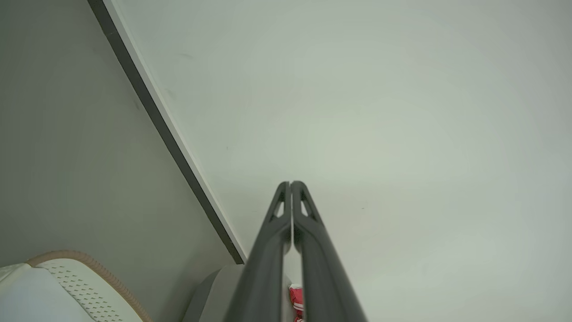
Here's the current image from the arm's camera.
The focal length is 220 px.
d(the surface at (107, 66), the surface at (84, 297)): 54.6 cm
point-to-point distance the surface at (103, 216)–the surface at (127, 109): 29.7 cm
the surface at (103, 216) depth value: 48.4 cm
the surface at (176, 112) to the surface at (257, 142) straight line: 26.1 cm
depth diff the surface at (127, 109) - the surface at (84, 297): 24.3 cm
the surface at (176, 112) camera distance: 65.4 cm
measured depth of the surface at (387, 268): 94.2 cm
